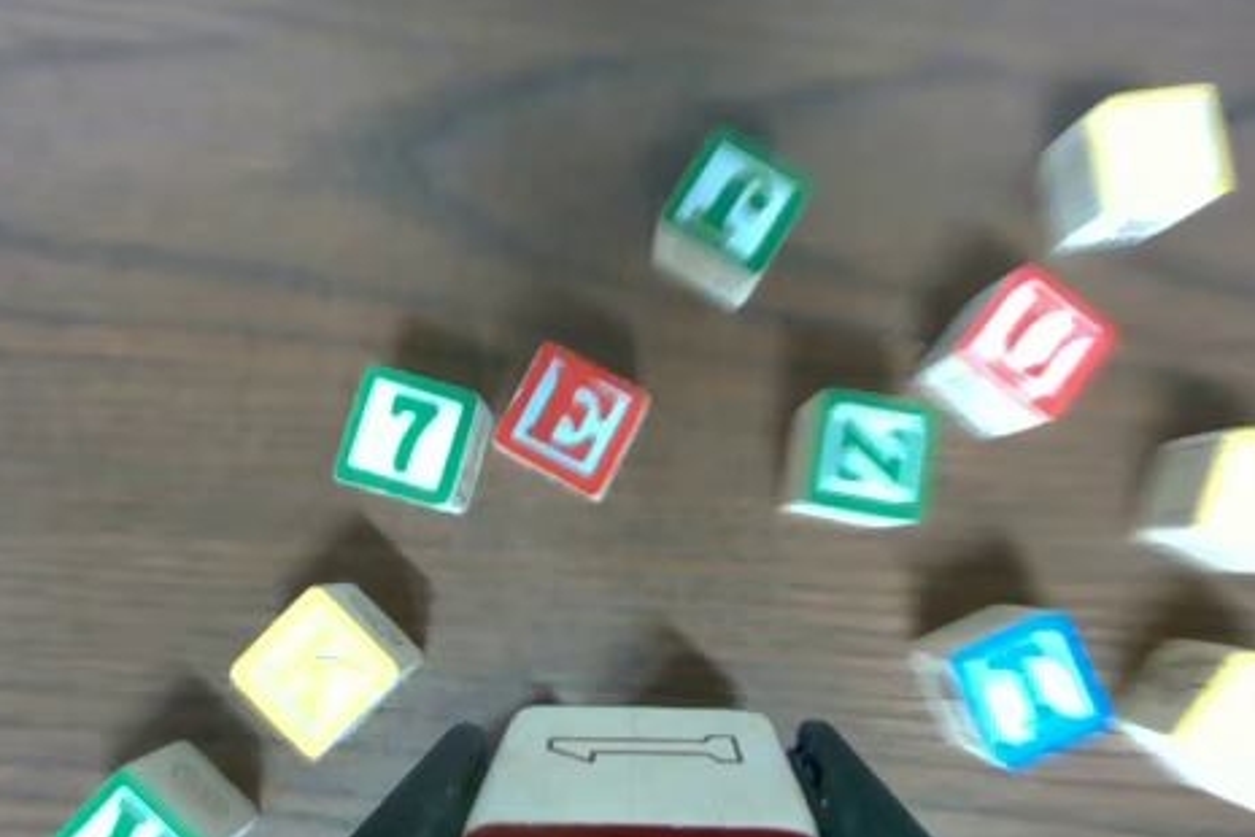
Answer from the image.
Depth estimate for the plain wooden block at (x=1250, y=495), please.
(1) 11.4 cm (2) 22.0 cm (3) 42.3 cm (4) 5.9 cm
2
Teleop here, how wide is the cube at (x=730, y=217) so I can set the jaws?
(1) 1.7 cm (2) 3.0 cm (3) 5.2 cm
2
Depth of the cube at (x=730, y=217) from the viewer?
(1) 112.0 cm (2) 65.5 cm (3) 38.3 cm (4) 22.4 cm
4
